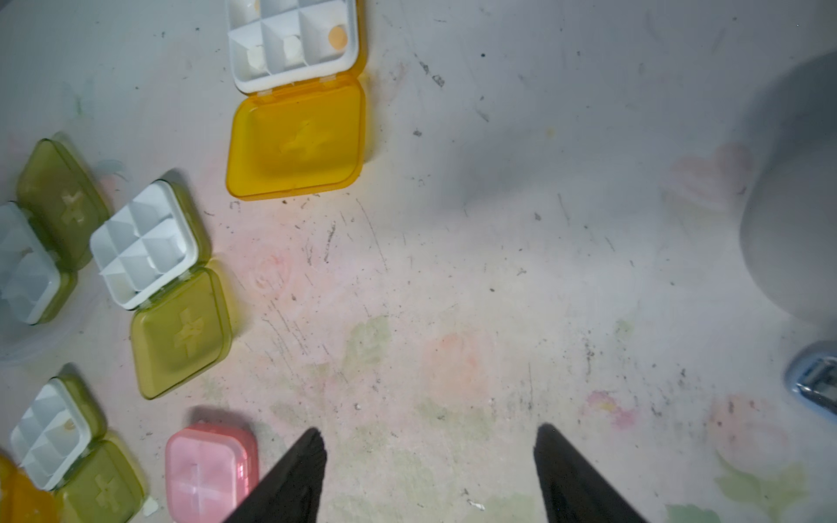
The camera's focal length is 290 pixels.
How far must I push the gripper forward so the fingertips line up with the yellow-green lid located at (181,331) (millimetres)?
About 124mm.
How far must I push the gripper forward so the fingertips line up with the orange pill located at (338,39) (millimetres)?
About 163mm.
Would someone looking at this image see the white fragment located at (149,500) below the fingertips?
Yes.
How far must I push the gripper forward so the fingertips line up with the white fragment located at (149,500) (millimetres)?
About 87mm.
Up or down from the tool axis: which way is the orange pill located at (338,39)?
Up.
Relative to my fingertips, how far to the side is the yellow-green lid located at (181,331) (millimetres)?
193mm left.
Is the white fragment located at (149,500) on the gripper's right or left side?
Left.
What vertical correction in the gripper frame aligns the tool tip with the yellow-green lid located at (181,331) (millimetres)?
57mm down.
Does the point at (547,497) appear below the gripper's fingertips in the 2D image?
Yes.
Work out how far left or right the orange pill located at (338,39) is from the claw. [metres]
0.054m left.
